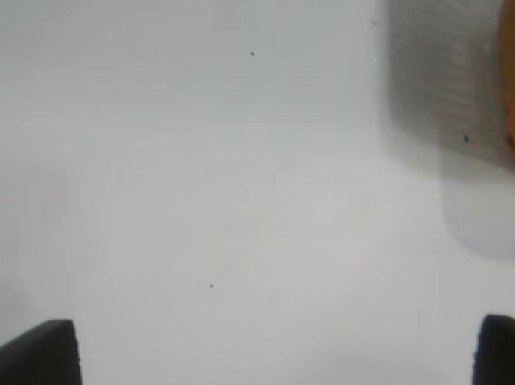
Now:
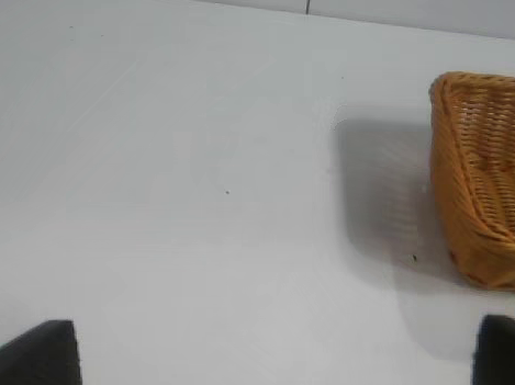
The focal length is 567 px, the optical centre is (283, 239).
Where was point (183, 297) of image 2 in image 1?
[203, 183]
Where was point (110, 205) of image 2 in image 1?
[117, 68]
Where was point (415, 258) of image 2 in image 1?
[466, 139]
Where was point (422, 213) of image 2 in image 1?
[480, 81]
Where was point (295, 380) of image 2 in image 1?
[323, 279]
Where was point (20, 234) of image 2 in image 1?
[19, 103]
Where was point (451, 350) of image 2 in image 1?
[495, 249]
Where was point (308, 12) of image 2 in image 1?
out of view
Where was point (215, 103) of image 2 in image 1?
out of view
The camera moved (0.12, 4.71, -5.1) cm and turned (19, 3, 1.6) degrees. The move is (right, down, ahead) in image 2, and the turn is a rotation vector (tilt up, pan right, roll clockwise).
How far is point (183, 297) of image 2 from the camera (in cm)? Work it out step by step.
In image 1: (203, 183)
Lens distortion: small
Corrected for the turn = (203, 183) rotated by (-19, -3, -1.6) degrees = (171, 377)
Shift in y = 377 - 297 = 80 px
Pixels from centre = 377 - 239 = 138 px
Depth = (focal length · move down - pixels from centre · move ahead) / shift = (567 · 4.71 - 138 · (-5.1)) / 80 = (2670.57 - (-703.8)) / 80 = 3374.37 / 80 = 42.2 cm
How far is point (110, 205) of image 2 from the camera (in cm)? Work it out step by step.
In image 1: (117, 68)
Lens distortion: small
Corrected for the turn = (117, 68) rotated by (-19, -3, -1.6) degrees = (90, 265)
Shift in y = 265 - 205 = 60 px
Pixels from centre = 265 - 239 = 26 px
Depth = (focal length · move down - pixels from centre · move ahead) / shift = (567 · 4.71 - 26 · (-5.1)) / 60 = (2670.57 - (-132.6)) / 60 = 2803.17 / 60 = 46.7 cm
